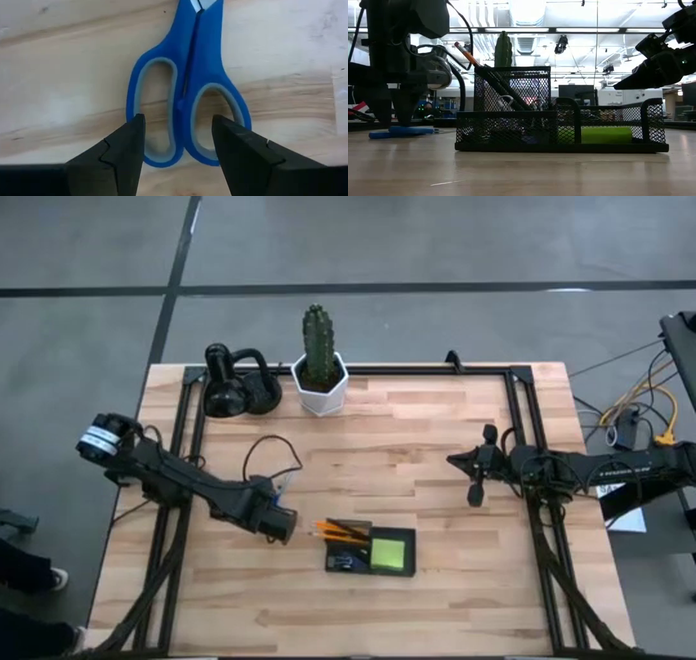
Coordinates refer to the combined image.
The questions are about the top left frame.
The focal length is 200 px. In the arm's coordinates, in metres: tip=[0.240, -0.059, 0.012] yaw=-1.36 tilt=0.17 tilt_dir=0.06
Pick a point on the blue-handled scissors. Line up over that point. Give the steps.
Blue-handled scissors: at (185, 92)
Spot straight below the gripper: (179, 121)
Gap right in the image ≈ 0.003 m
Gap up in the image ≈ 0.016 m
Image right, in the arm's axes = (cos(yaw), sin(yaw)) = (cos(-1.36), sin(-1.36)) = (0.209, -0.978)
Image up, in the arm's axes = (-sin(yaw), cos(yaw)) = (0.978, 0.209)
Move = gap right × image right + gap up × image up = 0.003 × (0.209, -0.978) + 0.016 × (0.978, 0.209) = (0.016, 0.000) m
New position = tip + move = (0.240, -0.059) + (0.016, 0.000) = (0.256, -0.059) m
Length of the move = √(0.016² + 0.000²) = 0.016 m
Already lined up (within 0.02 m)? 0.016 < 0.02, so yes
